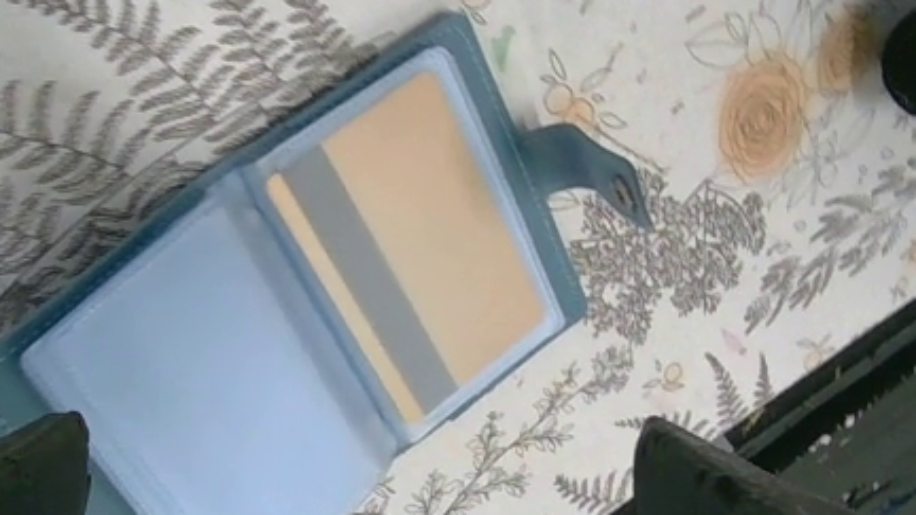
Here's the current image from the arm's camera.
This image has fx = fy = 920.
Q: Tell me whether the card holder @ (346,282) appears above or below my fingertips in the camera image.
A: above
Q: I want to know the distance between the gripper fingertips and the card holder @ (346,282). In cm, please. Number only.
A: 9.5
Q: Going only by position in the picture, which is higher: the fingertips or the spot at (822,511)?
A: the fingertips
